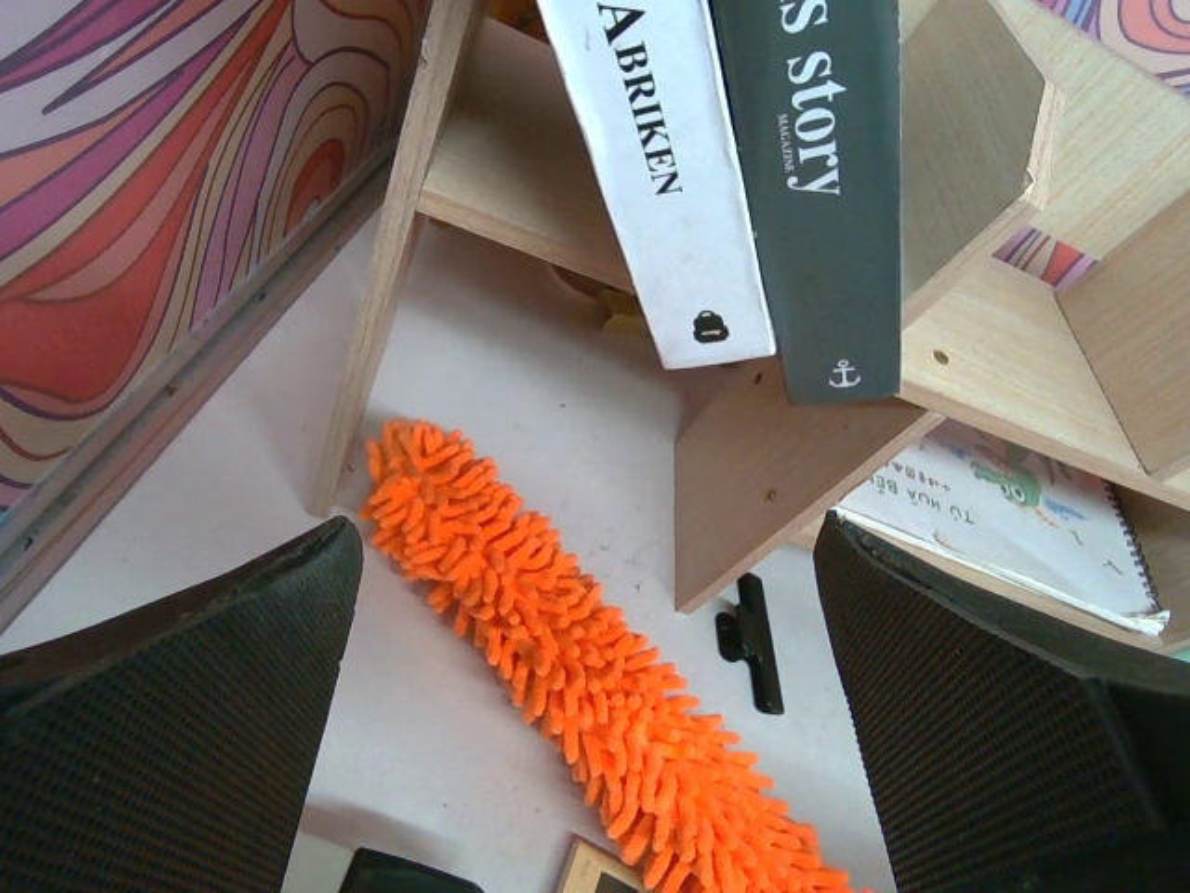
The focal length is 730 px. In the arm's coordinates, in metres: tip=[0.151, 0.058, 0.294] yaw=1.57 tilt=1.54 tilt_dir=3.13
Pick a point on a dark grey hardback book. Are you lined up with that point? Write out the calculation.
Dark grey hardback book: pixel (811, 66)
Going straight down, the gripper lands at: (354, 813)
Gap right in the picture ≈ 0.028 m
Gap up in the picture ≈ 0.095 m
Picture right, in the arm's axes = (cos(yaw), sin(yaw)) = (cos(1.57), sin(1.57)) = (0.001, 1.000)
Picture up, in the arm's axes = (-sin(yaw), cos(yaw)) = (-1.000, 0.001)
Move = gap right · picture right + gap up · picture up = 0.028 · (0.001, 1.000) + 0.095 · (-1.000, 0.001) = (-0.095, 0.028) m
Target = tip + move = (0.151, 0.058) + (-0.095, 0.028) = (0.056, 0.086) m
Distance to move = √((-0.095)² + 0.028²) = 0.099 m
Lined up (within 0.02 m)? 0.099 ≥ 0.02, so no
